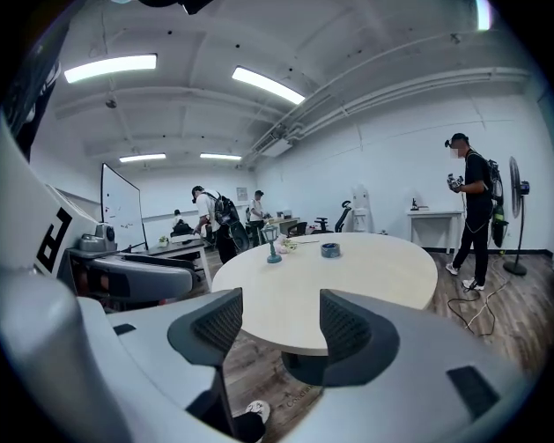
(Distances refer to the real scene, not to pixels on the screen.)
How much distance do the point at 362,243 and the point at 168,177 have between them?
5799 mm

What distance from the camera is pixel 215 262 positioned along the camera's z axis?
3106mm

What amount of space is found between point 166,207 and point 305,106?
5.32 metres

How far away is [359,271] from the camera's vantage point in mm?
400

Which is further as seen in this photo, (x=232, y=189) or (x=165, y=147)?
(x=232, y=189)

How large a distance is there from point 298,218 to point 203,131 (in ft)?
12.67

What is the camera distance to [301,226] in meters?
3.36

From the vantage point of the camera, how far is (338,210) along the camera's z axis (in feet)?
10.00

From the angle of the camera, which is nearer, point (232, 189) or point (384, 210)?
point (384, 210)

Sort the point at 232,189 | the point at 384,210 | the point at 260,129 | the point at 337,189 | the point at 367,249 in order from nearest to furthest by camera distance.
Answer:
the point at 367,249 < the point at 384,210 < the point at 337,189 < the point at 260,129 < the point at 232,189

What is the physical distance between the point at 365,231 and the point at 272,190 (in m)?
3.58

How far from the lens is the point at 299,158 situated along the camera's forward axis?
382.3 centimetres

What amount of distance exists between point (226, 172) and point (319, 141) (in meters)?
3.76

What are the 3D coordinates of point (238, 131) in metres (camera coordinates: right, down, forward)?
(-1.164, -2.707, 3.493)

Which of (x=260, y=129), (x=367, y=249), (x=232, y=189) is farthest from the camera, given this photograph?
(x=232, y=189)

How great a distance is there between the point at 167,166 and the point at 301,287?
5.82m

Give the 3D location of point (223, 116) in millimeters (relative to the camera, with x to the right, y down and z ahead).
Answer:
(-1372, -2688, 2767)

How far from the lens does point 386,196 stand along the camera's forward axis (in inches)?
84.54

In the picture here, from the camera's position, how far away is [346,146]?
104.04 inches

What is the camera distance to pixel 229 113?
270.2 centimetres

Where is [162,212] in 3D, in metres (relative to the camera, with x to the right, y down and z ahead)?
(-4.079, -0.332, 3.887)

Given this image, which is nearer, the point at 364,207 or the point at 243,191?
the point at 364,207

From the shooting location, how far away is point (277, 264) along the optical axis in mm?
599
